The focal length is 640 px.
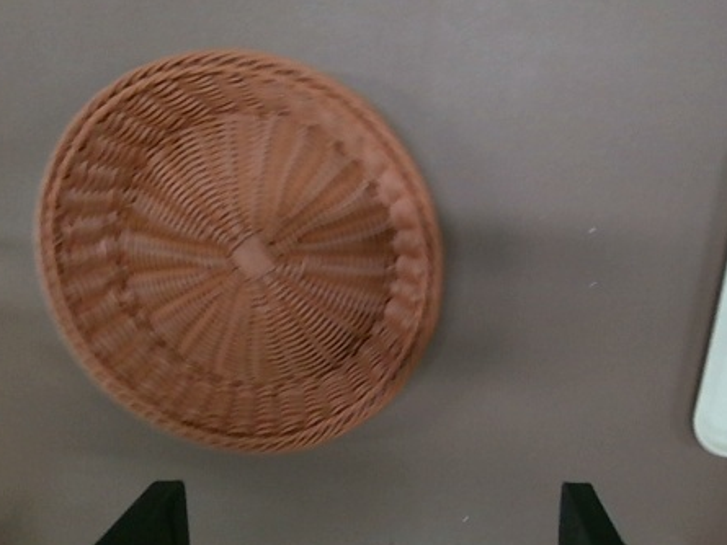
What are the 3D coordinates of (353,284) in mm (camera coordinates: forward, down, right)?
(496, 10, -7)

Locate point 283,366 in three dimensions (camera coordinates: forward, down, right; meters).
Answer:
(0.519, 0.076, -0.064)

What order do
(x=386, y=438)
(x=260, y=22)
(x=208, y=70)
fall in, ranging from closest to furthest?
(x=208, y=70) → (x=260, y=22) → (x=386, y=438)

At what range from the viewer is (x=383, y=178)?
1.506 ft

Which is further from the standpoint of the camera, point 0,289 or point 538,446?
point 0,289

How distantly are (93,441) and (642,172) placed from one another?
0.516 meters

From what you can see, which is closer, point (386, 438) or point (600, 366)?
point (600, 366)

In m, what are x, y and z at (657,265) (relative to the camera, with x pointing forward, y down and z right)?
(0.471, -0.006, 0.228)

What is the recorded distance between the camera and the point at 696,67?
43.4 centimetres

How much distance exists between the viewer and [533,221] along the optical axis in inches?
18.79

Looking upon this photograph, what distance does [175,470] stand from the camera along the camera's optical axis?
57.8cm

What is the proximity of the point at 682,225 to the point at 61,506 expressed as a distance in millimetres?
595

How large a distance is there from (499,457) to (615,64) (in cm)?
32.8

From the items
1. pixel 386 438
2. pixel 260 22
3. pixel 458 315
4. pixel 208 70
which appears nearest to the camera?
pixel 208 70

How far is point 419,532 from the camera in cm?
56.0

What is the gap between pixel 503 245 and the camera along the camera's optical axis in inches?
19.10

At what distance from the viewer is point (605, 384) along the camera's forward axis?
1.644 feet

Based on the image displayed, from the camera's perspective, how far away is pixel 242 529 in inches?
23.03

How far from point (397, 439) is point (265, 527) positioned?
0.505 feet

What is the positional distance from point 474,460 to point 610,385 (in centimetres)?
13.2

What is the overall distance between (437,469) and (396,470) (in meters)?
0.036

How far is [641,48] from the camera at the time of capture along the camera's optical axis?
1.431 feet

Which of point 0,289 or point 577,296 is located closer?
point 577,296
